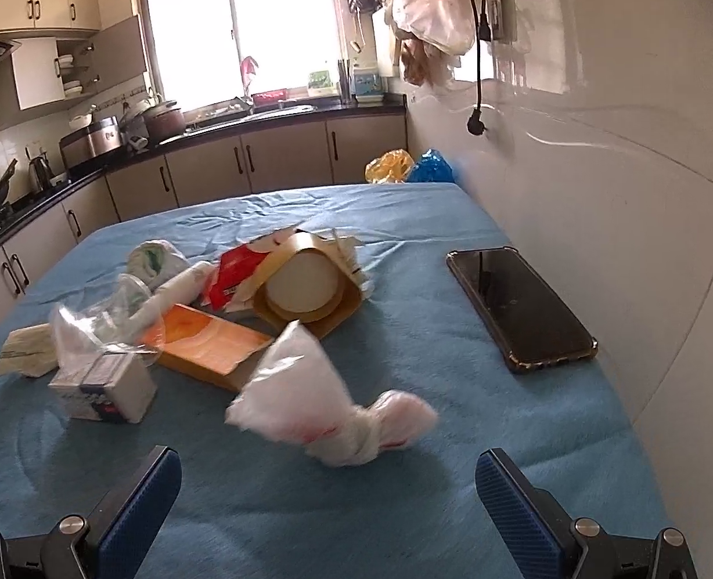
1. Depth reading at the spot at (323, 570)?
Around 4.7 inches
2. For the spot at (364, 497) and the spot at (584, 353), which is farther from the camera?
The spot at (584, 353)
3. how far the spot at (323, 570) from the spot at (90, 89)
Around 99.4 inches
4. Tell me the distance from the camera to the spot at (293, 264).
Around 9.8 inches
